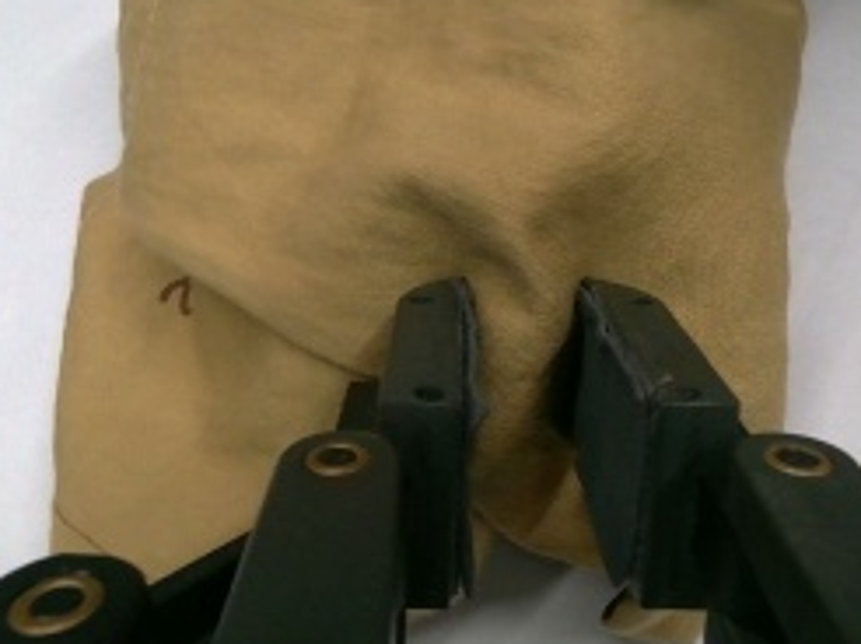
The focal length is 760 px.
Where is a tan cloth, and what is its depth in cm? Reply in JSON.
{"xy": [435, 103], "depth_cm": 9.5}
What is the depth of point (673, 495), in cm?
7.5
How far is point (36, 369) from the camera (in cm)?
14.8
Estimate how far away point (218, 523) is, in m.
0.111
